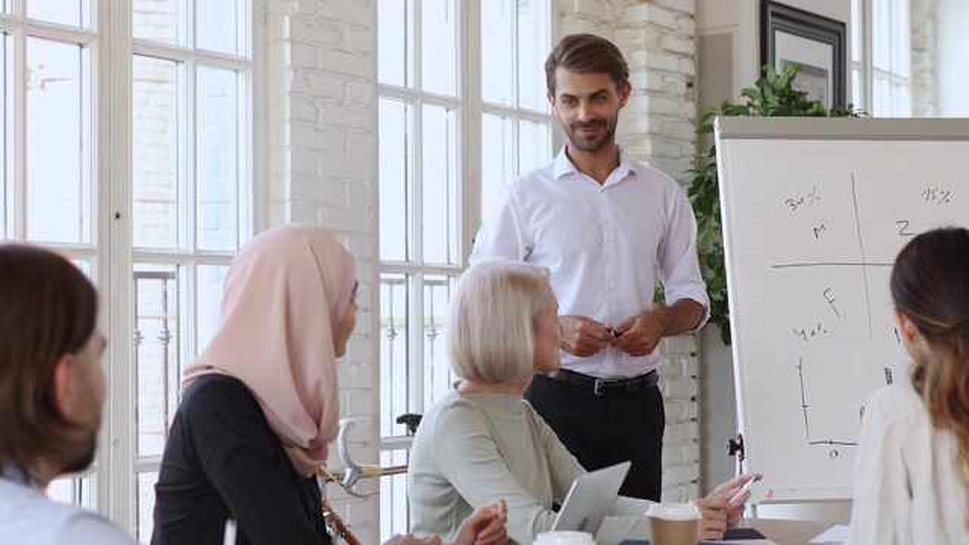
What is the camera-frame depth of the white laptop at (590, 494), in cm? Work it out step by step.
Edge pixels: (626, 461), (592, 536)
Real size across the line of sight ≈ 12.9 cm
Apparent size = sqrt((626 - 592)^2 + (536 - 461)^2) = 82 px
Focal length ≈ 1350 px
Depth = focal length * real size / apparent size = 1350 * 12.9 / 82 = 212.4 cm
